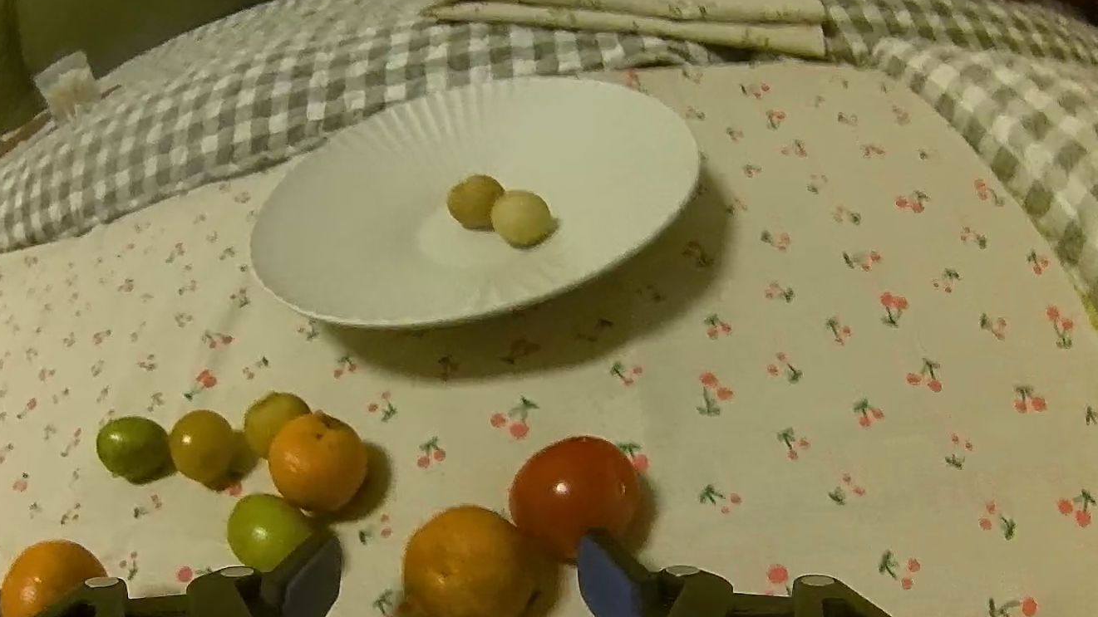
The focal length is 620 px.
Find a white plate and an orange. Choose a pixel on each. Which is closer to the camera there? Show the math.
White plate: pixel (356, 241), depth ≈ 30.1 cm
Orange: pixel (318, 455), depth ≈ 20.3 cm
Compare the depths: 20.3 < 30.1
Closer to the camera: orange
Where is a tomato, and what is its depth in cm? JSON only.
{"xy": [577, 485], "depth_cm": 16.5}
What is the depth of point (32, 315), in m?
0.41
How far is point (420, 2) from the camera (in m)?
0.50
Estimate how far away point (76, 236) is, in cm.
48.1
